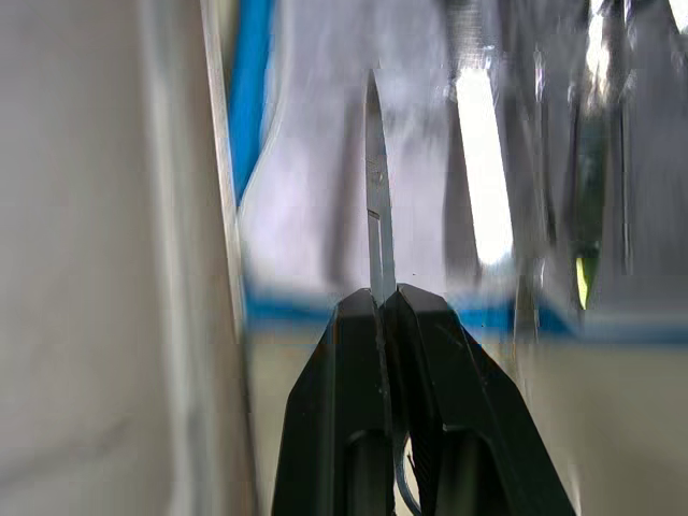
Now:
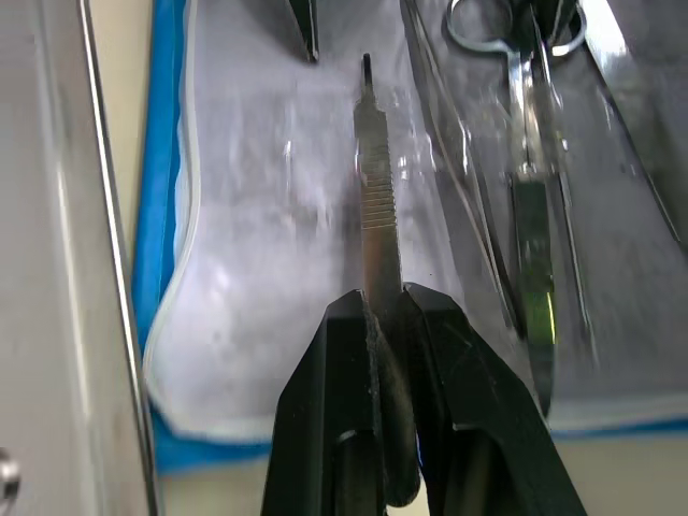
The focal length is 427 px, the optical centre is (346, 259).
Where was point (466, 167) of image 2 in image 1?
[536, 91]
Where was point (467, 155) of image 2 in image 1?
[539, 79]
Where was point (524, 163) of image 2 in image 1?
[590, 96]
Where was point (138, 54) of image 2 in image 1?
out of view
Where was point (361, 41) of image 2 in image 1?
out of view
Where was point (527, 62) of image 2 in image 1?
out of view
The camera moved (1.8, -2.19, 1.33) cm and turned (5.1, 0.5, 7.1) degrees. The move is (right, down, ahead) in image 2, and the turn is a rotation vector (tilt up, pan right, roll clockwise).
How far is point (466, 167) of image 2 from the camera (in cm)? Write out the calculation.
Match in image 1: (536, 91)
Lens distortion: small
With the camera's turn undone = (536, 91) rotated by (-5.1, -0.5, -7.1) degrees = (506, 113)
Shift in y = 113 - 167 = -54 px
Pixels from centre = 113 - 259 = -146 px
Depth = (focal length · move down - pixels from centre · move ahead) / shift = (427 · (-2.19) - (-146) · 1.33) / (-54) = (-935.13 - (-194.18)) / (-54) = -740.95 / (-54) = 13.7 cm
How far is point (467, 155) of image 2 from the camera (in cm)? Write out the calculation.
Match in image 1: (539, 79)
Lens distortion: small
With the camera's turn undone = (539, 79) rotated by (-5.1, -0.5, -7.1) degrees = (507, 102)
Shift in y = 102 - 155 = -53 px
Pixels from centre = 102 - 259 = -157 px
Depth = (focal length · move down - pixels from centre · move ahead) / shift = (427 · (-2.19) - (-157) · 1.33) / (-53) = (-935.13 - (-208.81)) / (-53) = -726.32 / (-53) = 13.7 cm
